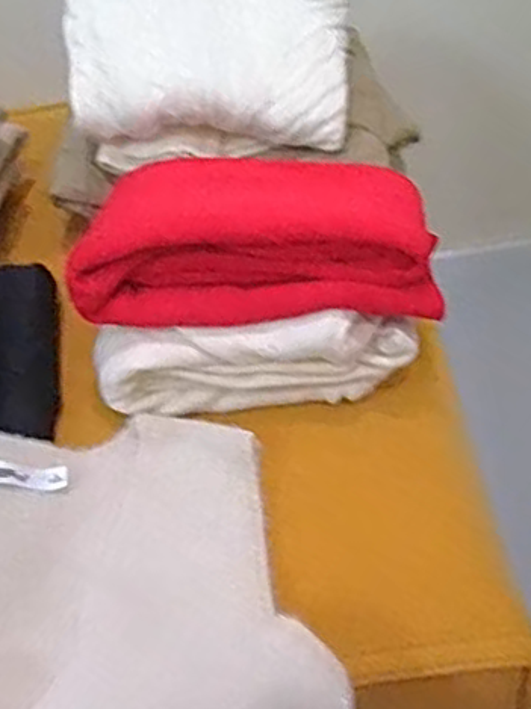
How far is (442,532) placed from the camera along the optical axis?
58.8cm

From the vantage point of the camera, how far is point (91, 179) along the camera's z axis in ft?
2.42

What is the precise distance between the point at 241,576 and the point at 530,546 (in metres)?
0.73

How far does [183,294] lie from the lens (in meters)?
0.60

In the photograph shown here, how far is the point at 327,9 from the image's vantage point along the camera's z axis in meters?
0.72

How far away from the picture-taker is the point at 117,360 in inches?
24.26

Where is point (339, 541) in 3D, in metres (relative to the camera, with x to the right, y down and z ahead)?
(0.050, 0.126, 0.588)

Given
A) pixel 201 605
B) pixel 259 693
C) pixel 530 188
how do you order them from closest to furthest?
pixel 259 693
pixel 201 605
pixel 530 188

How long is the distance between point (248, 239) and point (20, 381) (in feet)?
0.66

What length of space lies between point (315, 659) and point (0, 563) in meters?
0.21

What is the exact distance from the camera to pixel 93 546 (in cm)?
56.7

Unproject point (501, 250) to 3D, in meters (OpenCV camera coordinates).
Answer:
(0.337, -0.149, 1.226)

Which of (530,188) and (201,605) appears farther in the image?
(530,188)

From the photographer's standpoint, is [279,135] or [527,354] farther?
[527,354]

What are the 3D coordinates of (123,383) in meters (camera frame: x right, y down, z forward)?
(-0.099, 0.020, 0.623)

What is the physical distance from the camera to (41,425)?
636mm

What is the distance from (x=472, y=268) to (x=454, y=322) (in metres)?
0.08

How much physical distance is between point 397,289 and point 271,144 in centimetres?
20.7

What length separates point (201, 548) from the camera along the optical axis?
1.832 feet

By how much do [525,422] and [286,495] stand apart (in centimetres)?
69.6

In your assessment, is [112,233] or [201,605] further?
[112,233]

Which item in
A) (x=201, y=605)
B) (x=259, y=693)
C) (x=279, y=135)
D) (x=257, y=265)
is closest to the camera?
(x=259, y=693)

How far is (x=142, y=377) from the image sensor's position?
617mm
